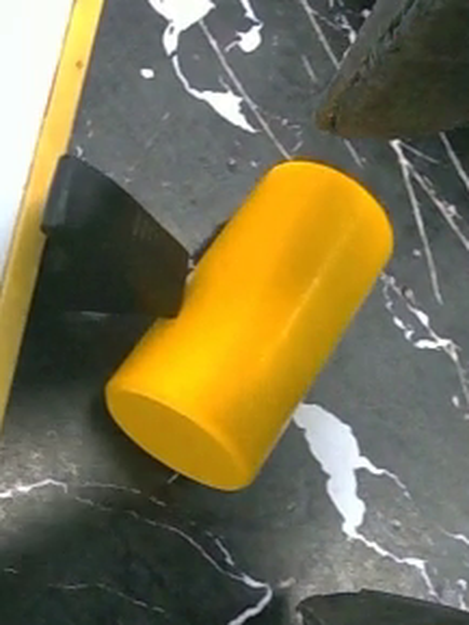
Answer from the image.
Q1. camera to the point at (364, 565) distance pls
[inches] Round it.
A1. 7 inches

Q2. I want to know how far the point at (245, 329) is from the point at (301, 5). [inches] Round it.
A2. 4 inches

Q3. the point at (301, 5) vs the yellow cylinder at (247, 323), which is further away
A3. the point at (301, 5)

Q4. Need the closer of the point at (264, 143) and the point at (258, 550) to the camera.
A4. the point at (258, 550)

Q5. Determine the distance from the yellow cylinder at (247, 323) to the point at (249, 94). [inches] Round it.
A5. 3 inches

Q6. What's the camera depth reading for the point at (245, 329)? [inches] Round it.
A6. 6 inches

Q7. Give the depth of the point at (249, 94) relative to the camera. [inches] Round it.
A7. 8 inches

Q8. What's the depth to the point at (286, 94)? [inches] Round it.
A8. 8 inches

